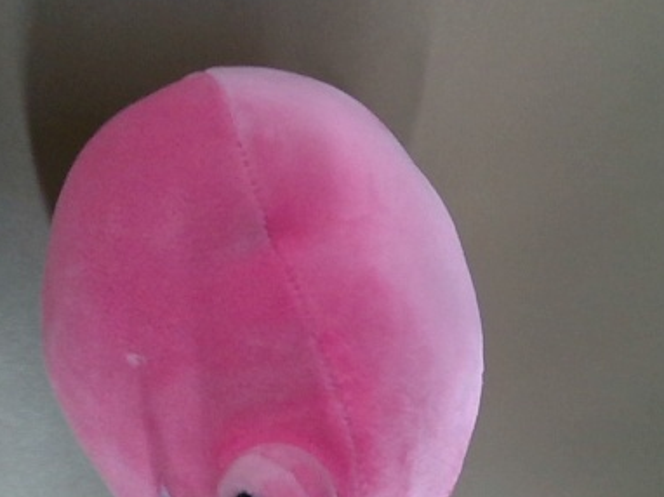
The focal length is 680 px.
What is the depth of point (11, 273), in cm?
26.3
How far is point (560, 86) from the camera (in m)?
0.319
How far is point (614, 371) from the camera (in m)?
0.484
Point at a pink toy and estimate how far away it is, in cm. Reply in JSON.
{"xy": [263, 331], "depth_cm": 14.8}
